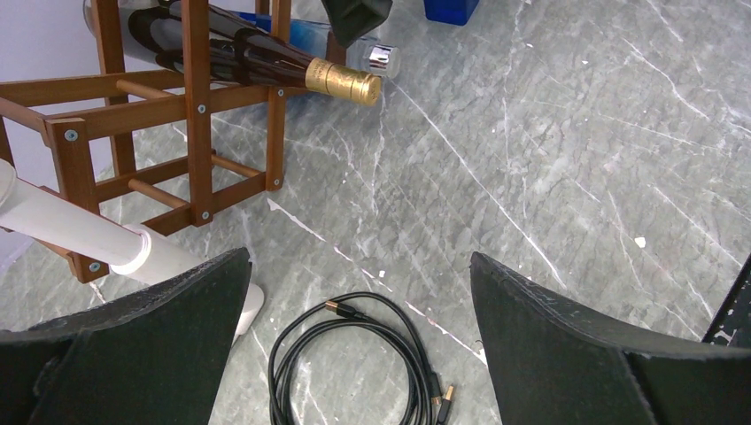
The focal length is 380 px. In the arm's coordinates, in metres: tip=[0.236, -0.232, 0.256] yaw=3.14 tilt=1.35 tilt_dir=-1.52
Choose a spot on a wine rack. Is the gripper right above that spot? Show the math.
Wine rack: at (69, 128)
Spot straight below the gripper: (430, 344)
Offset right in the picture: about -0.203 m
Offset up in the picture: about 0.108 m
Picture right, in the arm's axes = (cos(yaw), sin(yaw)) = (cos(3.14), sin(3.14)) = (-1.000, 0.002)
Picture up, in the arm's axes = (-sin(yaw), cos(yaw)) = (-0.002, -1.000)
Move = offset right * picture right + offset up * picture up = -0.203 * (-1.000, 0.002) + 0.108 * (-0.002, -1.000) = (0.203, -0.108) m
Goal = tip + move = (0.236, -0.232) + (0.203, -0.108) = (0.439, -0.340) m
Distance to move = sqrt(0.203^2 + (-0.108)^2) = 0.230 m
Lined up (within 0.02 m)? 0.230 >= 0.02, so no
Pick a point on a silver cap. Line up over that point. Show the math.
Silver cap: at (384, 57)
Spot straight below the gripper: (430, 344)
Offset right in the picture: about -0.021 m
Offset up in the picture: about 0.276 m
Picture right, in the arm's axes = (cos(yaw), sin(yaw)) = (cos(3.14), sin(3.14)) = (-1.000, 0.002)
Picture up, in the arm's axes = (-sin(yaw), cos(yaw)) = (-0.002, -1.000)
Move = offset right * picture right + offset up * picture up = -0.021 * (-1.000, 0.002) + 0.276 * (-0.002, -1.000) = (0.020, -0.276) m
Goal = tip + move = (0.236, -0.232) + (0.020, -0.276) = (0.256, -0.508) m
Distance to move = sqrt(0.020^2 + (-0.276)^2) = 0.277 m
Lined up before moving (within 0.02 m)? 0.277 >= 0.02, so no
